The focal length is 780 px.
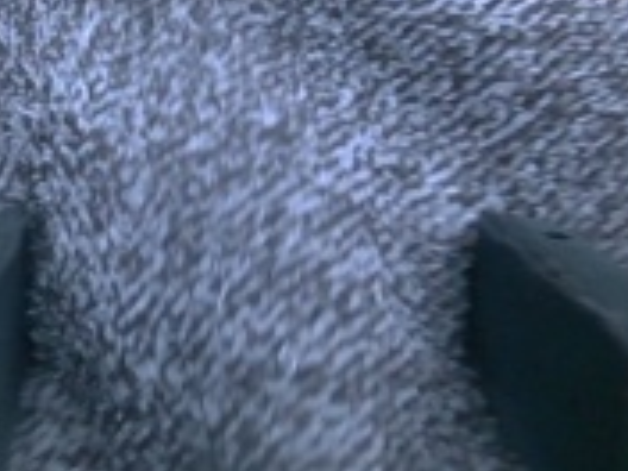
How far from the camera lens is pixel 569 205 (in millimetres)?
109

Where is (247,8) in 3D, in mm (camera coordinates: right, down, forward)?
(-10, -34, 116)

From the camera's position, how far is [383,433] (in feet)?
0.30

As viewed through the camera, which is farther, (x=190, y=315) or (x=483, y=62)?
(x=483, y=62)

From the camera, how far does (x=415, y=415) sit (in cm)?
9.3

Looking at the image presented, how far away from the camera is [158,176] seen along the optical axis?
9.7 cm

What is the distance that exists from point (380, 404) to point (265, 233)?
0.079 feet

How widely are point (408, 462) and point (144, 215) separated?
0.139 feet

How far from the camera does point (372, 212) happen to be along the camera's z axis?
10.1cm

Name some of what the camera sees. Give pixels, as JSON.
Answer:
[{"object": "grey terry towel", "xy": [230, 62]}]

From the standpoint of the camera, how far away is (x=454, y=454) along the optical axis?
0.306ft

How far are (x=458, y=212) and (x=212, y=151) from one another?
33mm

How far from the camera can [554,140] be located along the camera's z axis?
113 mm

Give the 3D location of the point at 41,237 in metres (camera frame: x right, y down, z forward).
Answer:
(-0.034, 0.000, 0.094)

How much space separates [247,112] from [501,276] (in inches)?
1.52

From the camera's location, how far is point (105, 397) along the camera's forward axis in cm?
9.0
